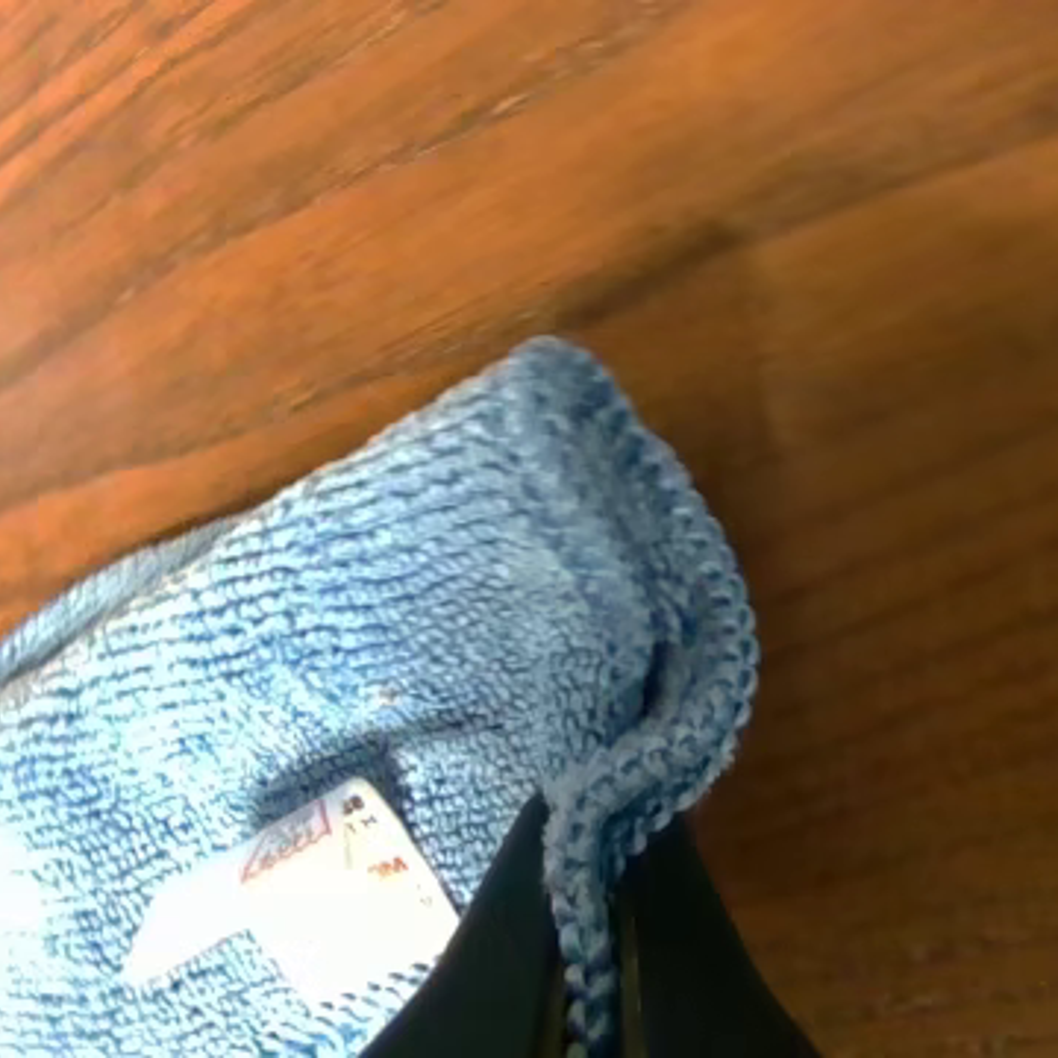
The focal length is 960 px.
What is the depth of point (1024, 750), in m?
0.084
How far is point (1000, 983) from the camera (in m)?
0.084
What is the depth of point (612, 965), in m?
0.072
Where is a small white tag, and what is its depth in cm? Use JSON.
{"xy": [330, 891], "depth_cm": 11.6}
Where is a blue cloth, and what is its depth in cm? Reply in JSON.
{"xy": [456, 630], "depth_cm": 10.8}
